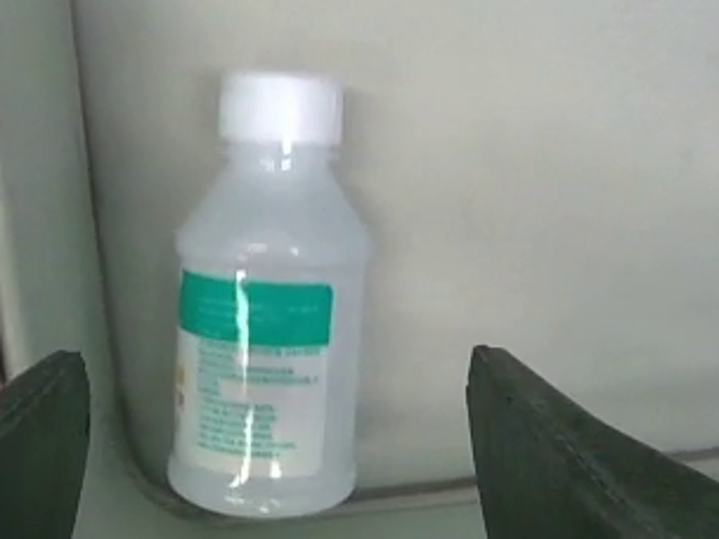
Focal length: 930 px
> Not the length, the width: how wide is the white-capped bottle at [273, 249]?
4.1 cm.
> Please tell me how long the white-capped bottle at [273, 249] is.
9.9 cm.
